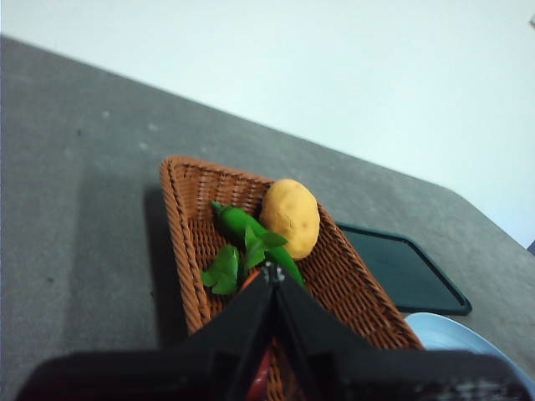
[request] To center the brown wicker basket near (338, 279) on the gripper's axis, what sideways and vertical motion is required? (in m) A rough figure will do.
[reply] right by 0.06 / down by 0.13
[request] For alignment with the green pepper near (232, 219), what lateral step should the arm take? (in m) A rough figure will do.
[reply] left by 0.04
[request] What's the distance between the gripper's fingertips and the potato near (290, 215)? (in m) A rough figure will do.
[reply] 0.25
[request] What's the camera depth reading for the brown wicker basket near (338, 279)? (in m) A rough figure will do.
[reply] 0.38
[request] Along the gripper's pointing direction, how far is the fingertip plane from the green pepper near (232, 219)? (in m) A rough figure will do.
[reply] 0.24
